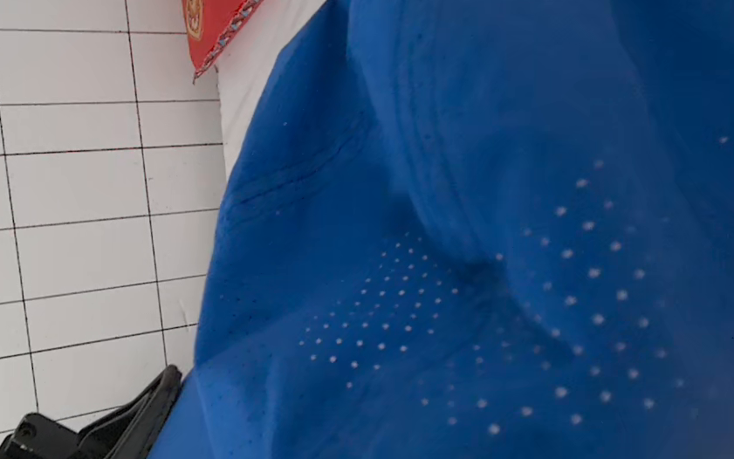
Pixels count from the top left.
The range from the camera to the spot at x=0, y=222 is 62.0 cm.
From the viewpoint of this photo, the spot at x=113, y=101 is 70.6 cm away.
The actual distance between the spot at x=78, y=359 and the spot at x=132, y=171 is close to 23.3 cm.
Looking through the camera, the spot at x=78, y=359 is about 66.2 cm away.
